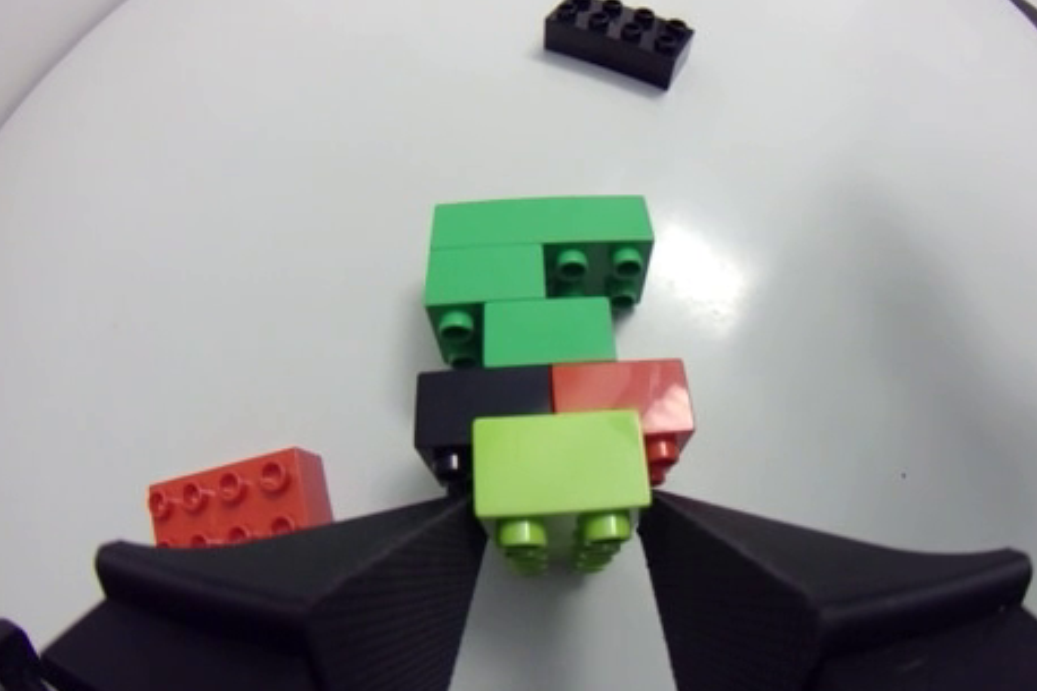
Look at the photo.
### Which of the small green brick located at (551, 331) or the separate black brick located at (607, 32) leaves more empty space between itself and the top of the image?
The small green brick

### In 'the lime brick located at (555, 461) is ___ the camera than the larger green brick located at (592, 232)', which phrase, farther from or closer to, would make the sentence wrong?
Farther from

### Which is nearer to bumping into the top border of the picture: the lime brick located at (555, 461) or the larger green brick located at (592, 232)?
The larger green brick

